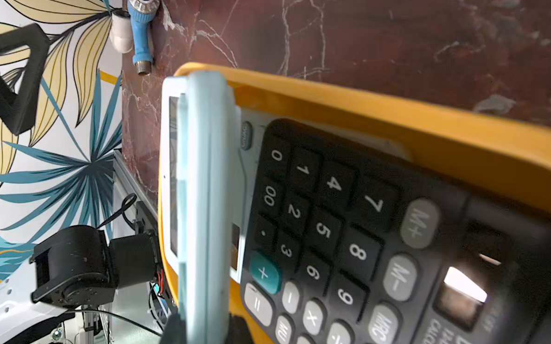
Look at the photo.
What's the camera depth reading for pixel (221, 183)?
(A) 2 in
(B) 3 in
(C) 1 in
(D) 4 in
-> (B) 3 in
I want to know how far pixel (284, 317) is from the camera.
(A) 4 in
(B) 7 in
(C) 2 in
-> (B) 7 in
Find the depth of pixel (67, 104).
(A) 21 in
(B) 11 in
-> (A) 21 in
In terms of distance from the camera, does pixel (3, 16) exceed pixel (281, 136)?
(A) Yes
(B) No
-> (A) Yes
